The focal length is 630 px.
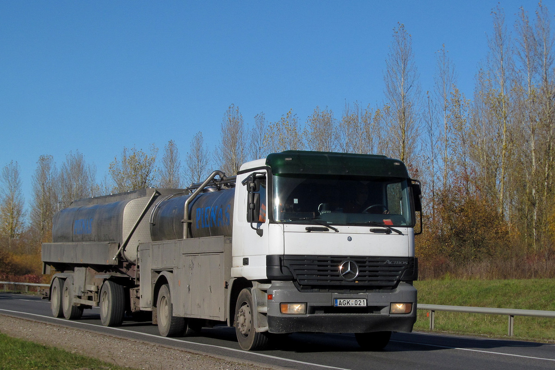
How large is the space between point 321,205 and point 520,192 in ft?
119

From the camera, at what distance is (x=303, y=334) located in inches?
570

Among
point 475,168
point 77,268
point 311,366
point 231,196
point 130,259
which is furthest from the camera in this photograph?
point 475,168

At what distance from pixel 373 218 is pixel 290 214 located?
4.45 ft

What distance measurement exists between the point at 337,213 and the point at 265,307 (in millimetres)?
1789

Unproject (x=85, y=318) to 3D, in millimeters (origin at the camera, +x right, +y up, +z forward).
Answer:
(-5759, -4009, 19000)

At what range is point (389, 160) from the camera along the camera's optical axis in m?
10.4

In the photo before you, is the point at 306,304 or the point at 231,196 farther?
the point at 231,196

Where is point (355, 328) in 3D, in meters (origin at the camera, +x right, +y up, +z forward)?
(1.18, -2.17, 9.55)

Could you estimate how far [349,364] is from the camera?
8.95 metres

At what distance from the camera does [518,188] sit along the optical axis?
42438 mm

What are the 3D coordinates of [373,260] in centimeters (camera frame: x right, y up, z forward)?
(147, -115, 964)

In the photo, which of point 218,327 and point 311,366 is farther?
point 218,327

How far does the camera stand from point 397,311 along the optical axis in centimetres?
973

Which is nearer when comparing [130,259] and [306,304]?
[306,304]

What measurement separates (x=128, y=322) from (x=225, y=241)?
813 cm

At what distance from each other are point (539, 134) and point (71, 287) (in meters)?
31.6

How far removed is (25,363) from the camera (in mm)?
8883

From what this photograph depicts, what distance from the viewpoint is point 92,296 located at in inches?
669

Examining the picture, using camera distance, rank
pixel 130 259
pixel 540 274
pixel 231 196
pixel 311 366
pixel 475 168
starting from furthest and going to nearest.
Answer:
pixel 475 168 → pixel 540 274 → pixel 130 259 → pixel 231 196 → pixel 311 366

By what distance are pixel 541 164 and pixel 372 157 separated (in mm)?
32860

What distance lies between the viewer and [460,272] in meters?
30.8

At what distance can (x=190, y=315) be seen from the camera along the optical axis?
1194 centimetres
